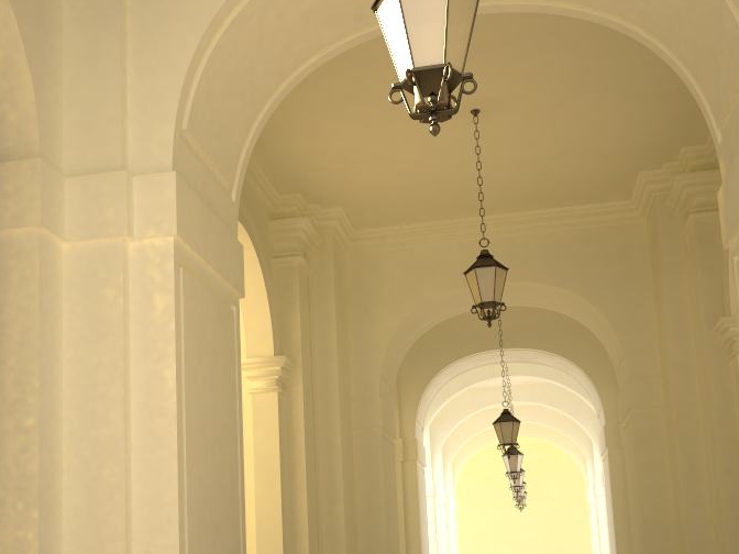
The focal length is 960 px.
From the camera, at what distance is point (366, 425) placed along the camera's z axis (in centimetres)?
1420

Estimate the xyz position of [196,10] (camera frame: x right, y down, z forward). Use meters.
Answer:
(-1.13, -1.71, 6.61)

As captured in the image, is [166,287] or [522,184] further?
[522,184]

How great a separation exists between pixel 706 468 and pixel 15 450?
9.41m

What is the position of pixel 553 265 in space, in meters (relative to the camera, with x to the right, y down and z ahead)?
(2.71, -0.15, 14.47)

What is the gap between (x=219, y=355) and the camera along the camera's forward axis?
6824 mm

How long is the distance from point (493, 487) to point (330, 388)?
90.9 ft

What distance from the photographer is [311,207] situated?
13.9 m

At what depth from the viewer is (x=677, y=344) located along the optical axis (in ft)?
42.1

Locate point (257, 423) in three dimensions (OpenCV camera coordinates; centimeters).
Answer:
(-145, 189, 1233)

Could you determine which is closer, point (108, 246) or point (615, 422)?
point (108, 246)

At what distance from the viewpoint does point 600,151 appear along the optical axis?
12722 millimetres

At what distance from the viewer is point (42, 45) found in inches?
248

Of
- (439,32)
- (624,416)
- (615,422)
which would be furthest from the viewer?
(615,422)

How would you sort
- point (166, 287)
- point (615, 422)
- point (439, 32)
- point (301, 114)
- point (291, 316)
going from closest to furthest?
point (439, 32) < point (166, 287) < point (301, 114) < point (291, 316) < point (615, 422)

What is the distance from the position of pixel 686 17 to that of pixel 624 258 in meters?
7.83

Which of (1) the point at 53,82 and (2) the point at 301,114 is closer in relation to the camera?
(1) the point at 53,82

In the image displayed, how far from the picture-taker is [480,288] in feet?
35.2

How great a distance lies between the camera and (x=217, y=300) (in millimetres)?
6928

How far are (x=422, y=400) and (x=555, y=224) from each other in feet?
18.9

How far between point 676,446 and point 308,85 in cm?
662

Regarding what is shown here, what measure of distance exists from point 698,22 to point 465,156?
603cm

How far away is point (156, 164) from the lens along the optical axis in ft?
20.8
